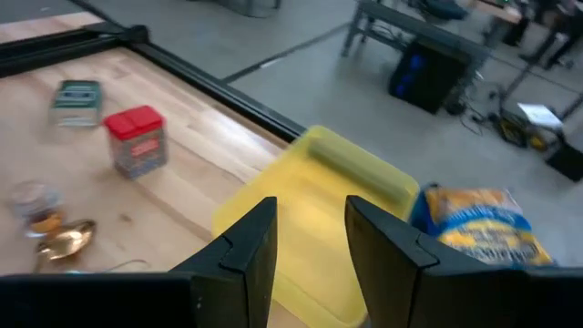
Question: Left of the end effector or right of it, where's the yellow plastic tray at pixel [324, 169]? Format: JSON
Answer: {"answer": "right"}

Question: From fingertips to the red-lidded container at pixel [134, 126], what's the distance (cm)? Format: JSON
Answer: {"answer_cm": 33.7}

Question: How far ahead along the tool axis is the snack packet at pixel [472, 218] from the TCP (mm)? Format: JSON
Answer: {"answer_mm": 222}

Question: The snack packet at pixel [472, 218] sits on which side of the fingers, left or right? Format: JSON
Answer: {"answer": "right"}

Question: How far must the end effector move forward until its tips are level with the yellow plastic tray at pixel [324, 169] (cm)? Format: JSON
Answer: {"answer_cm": 37.2}

